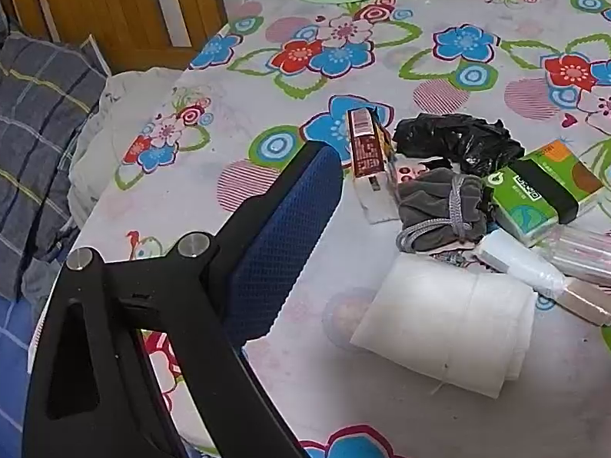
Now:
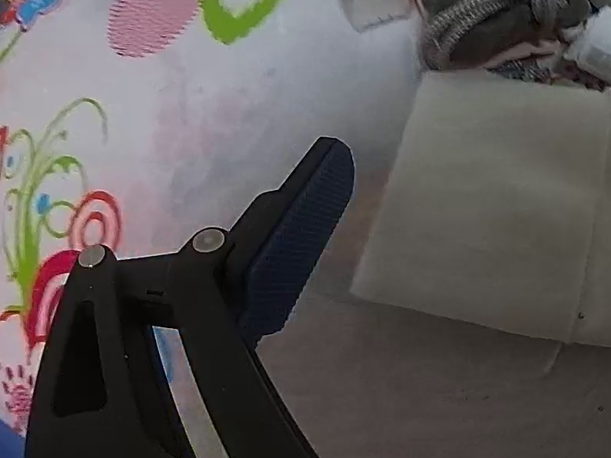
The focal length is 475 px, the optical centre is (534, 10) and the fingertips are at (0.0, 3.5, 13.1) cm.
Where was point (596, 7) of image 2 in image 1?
[491, 228]
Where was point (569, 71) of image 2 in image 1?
[475, 259]
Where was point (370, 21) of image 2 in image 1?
[377, 220]
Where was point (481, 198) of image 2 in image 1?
[412, 311]
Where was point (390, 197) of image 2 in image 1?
[373, 305]
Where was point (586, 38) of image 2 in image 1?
[481, 245]
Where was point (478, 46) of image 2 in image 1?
[426, 243]
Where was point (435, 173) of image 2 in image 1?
[394, 298]
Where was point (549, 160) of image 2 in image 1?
[443, 300]
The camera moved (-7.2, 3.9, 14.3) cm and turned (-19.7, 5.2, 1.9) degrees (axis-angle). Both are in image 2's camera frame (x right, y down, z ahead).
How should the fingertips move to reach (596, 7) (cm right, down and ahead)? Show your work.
In image 1: (491, 228)
Lens distortion: large, but it mostly cancels out here
Without the rotation = (491, 228) rotated by (19.7, -5.2, -1.9) degrees = (457, 54)
Disparity in x = 457 − 596 = -139 px
Pixels from centre = 457 − 534 = -77 px
Depth = (focal length × move right − pixels from centre × move ahead) / disparity = (475 × (-7.2) − (-77) × 14.3) / (-139) = (-3420 − (-1101.1)) / (-139) = -2318.9 / (-139) = 16.7 cm
Right of the camera = (x − centre x) × depth / focal length = (596 − 534) × 16.7 / 475 = 2.2 cm
Down from the camera = (y − centre y) × depth / focal length = (7 − 10) × 16.7 / 475 = -0.1 cm
Offset = (right, down, depth) − fingertips = (2.2, -0.1, 16.7) − (0.0, 3.5, 13.1) = (2.2, -3.6, 3.6) cm
Between the fingers? no
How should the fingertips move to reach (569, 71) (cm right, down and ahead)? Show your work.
In image 1: (475, 259)
Lens distortion: too large to triangulate
Estimated depth ≈ 16.6 cm
Right of the camera = (x − centre x) × depth / focal length = (569 − 534) × 16.6 / 475 = 1.2 cm
Down from the camera = (y − centre y) × depth / focal length = (71 − 10) × 16.6 / 475 = 2.1 cm
Offset = (right, down, depth) − fingertips = (1.2, 2.1, 16.6) − (0.0, 3.5, 13.1) = (1.2, -1.4, 3.5) cm
Between the fingers? no
